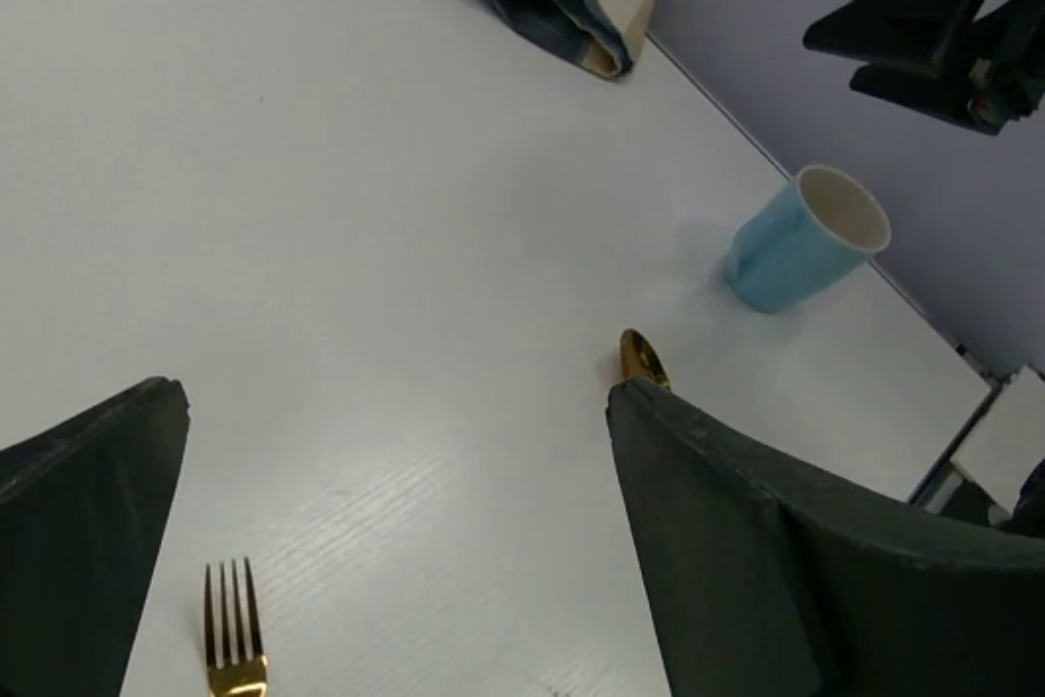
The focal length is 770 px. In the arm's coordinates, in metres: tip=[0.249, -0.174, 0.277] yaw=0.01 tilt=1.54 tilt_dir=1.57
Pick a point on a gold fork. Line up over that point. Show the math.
Gold fork: pixel (235, 676)
Where the gripper would land: (227, 665)
Gap right in the image ≈ 0.004 m
Gap up in the image ≈ -0.004 m
Image right, in the arm's axes = (cos(yaw), sin(yaw)) = (cos(0.01), sin(0.01)) = (1.000, 0.010)
Image up, in the arm's axes = (-sin(yaw), cos(yaw)) = (-0.010, 1.000)
Move = gap right * image right + gap up * image up = 0.004 * (1.000, 0.010) + (-0.004) * (-0.010, 1.000) = (0.004, -0.004) m
Goal = tip + move = (0.249, -0.174) + (0.004, -0.004) = (0.253, -0.178) m
Length of the move = sqrt(0.004^2 + (-0.004)^2) = 0.006 m
Lined up to begin with (within 0.02 m)? 0.006 < 0.02, so yes
